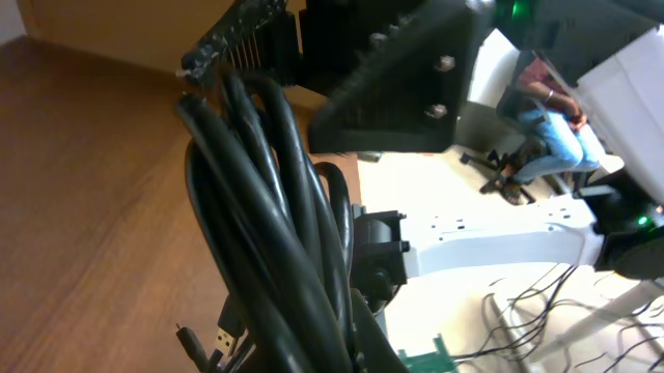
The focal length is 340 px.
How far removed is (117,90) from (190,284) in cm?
51.0

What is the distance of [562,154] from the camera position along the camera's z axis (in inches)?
86.90

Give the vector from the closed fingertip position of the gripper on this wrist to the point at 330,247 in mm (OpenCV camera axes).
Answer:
(0, -19, -12)

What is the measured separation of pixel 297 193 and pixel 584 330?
1703mm

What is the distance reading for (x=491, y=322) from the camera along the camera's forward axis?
5.565ft

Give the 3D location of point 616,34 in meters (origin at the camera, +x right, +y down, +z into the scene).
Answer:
(0.181, -0.098, 0.213)

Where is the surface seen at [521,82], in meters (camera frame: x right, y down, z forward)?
(1.296, -0.722, 2.296)

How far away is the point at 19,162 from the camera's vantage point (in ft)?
1.697

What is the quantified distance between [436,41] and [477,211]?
0.294m

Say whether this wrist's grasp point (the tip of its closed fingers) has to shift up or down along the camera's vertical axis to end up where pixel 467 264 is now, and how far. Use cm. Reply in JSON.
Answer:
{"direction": "down", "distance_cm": 5.4}

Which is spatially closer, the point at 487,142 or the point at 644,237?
the point at 644,237

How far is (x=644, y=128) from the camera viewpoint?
10.11 inches

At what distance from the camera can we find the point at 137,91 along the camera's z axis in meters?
0.738

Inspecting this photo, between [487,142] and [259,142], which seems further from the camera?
[487,142]

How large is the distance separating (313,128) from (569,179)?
349.0cm

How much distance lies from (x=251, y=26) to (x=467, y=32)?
122 mm

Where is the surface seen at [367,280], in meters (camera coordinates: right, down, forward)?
(0.040, 0.107, 0.389)

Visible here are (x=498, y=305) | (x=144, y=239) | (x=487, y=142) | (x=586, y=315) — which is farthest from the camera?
(x=487, y=142)

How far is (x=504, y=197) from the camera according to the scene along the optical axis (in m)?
2.710

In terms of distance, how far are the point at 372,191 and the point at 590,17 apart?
2.035 meters

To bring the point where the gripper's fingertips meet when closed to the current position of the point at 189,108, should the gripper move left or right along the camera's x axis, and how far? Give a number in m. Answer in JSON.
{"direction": "left", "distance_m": 0.030}

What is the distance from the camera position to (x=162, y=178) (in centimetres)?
57.7

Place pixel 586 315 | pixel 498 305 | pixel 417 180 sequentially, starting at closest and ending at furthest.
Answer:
pixel 586 315, pixel 498 305, pixel 417 180

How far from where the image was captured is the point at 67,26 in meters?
0.771

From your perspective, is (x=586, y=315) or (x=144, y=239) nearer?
(x=144, y=239)

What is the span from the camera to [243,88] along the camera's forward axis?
8.8 cm

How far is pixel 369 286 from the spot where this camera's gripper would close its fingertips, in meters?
0.315
